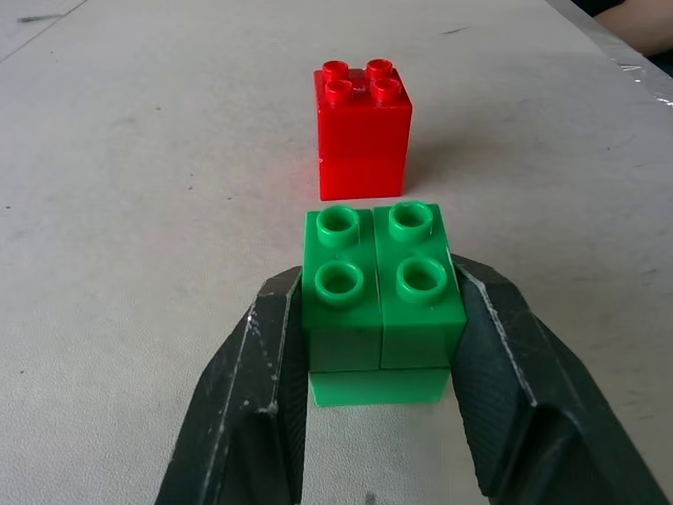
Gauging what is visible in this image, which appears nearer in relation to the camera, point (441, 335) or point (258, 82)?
point (441, 335)

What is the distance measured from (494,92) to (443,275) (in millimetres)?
168

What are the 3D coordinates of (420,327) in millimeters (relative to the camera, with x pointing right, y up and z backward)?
(16, -14, -81)

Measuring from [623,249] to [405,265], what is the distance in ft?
0.317

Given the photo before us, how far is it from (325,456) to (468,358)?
1.49 inches

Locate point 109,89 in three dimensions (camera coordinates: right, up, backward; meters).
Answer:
(-0.124, 0.090, -0.223)

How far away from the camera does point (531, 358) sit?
63 mm

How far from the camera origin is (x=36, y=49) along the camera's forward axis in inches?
10.38

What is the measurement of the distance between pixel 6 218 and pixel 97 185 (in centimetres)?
3.3

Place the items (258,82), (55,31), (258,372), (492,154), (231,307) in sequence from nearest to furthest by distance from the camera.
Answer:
(258,372) < (231,307) < (492,154) < (258,82) < (55,31)

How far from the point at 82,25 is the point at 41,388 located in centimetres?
29.3

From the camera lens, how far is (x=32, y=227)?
0.150 m

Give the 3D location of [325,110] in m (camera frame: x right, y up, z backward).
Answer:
(-0.004, 0.047, -0.135)

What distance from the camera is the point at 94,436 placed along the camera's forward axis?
99mm

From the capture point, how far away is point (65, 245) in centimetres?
14.3

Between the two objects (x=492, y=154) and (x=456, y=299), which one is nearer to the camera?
(x=456, y=299)

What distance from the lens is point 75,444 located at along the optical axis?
9.7cm

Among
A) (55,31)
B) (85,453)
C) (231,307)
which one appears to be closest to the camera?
(85,453)

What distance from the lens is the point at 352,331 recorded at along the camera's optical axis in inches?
3.24

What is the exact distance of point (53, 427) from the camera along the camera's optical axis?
10.0 centimetres

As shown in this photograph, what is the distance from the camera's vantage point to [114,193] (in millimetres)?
163

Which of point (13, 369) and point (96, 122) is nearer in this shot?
point (13, 369)
